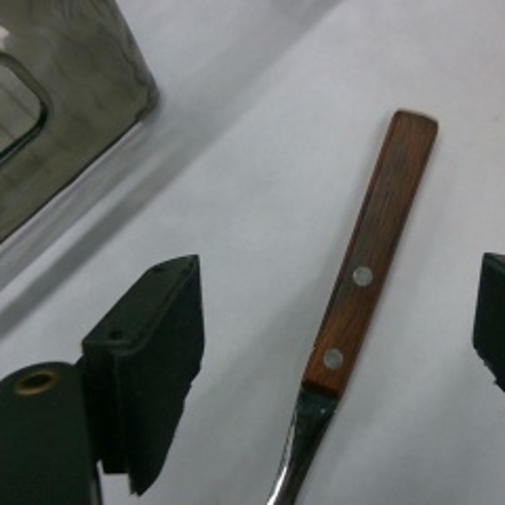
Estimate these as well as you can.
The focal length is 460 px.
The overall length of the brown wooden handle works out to 9.5cm.
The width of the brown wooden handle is 1.3cm.
